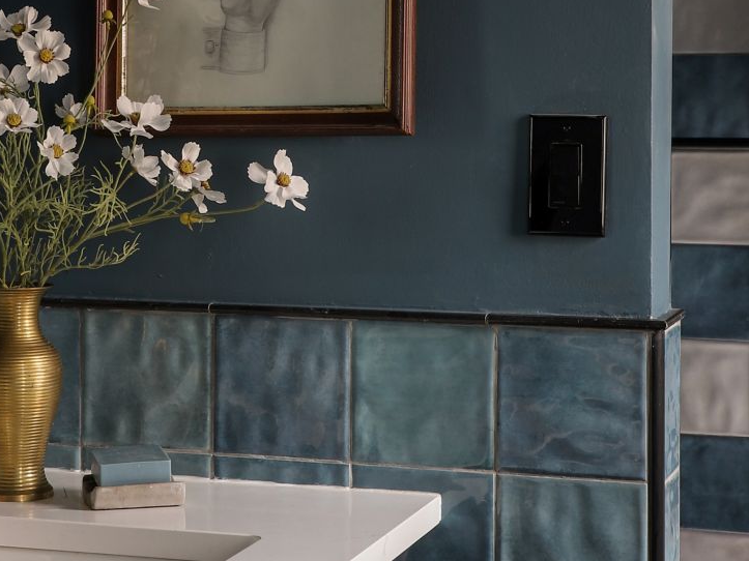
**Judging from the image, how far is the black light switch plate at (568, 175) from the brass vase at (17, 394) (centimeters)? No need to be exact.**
About 55 cm.

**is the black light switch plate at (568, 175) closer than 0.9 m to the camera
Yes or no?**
No.

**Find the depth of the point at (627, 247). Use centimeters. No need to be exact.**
About 229 cm.

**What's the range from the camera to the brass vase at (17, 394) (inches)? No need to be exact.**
About 91 in.

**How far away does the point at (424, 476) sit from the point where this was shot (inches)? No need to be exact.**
About 94 in.

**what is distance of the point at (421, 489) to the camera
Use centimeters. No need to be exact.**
About 238 cm.

